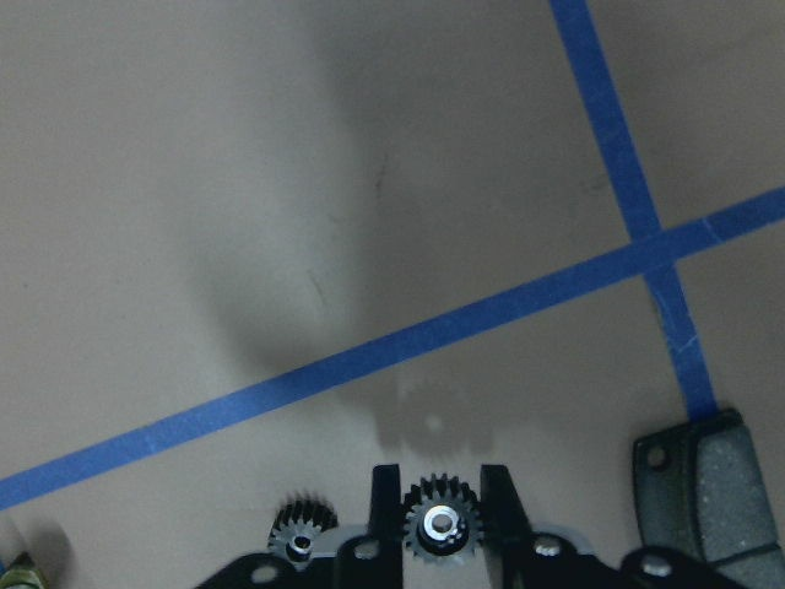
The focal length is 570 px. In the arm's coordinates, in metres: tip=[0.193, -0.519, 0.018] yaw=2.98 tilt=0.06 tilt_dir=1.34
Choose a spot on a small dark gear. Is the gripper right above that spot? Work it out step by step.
Small dark gear: at (443, 527)
Spot straight below the gripper: (439, 500)
Offset right in the picture ≈ -0.001 m
Offset up in the picture ≈ 0.004 m
Picture right, in the arm's axes = (cos(yaw), sin(yaw)) = (cos(2.98), sin(2.98)) = (-0.987, 0.161)
Picture up, in the arm's axes = (-sin(yaw), cos(yaw)) = (-0.161, -0.987)
Move = offset right × picture right + offset up × picture up = -0.001 × (-0.987, 0.161) + 0.004 × (-0.161, -0.987) = (0.000, -0.004) m
Goal = tip + move = (0.193, -0.519) + (0.000, -0.004) = (0.193, -0.523) m
Length of the move = √(0.000² + (-0.004)²) = 0.004 m
Lined up (within 0.02 m)? 0.004 < 0.02, so yes
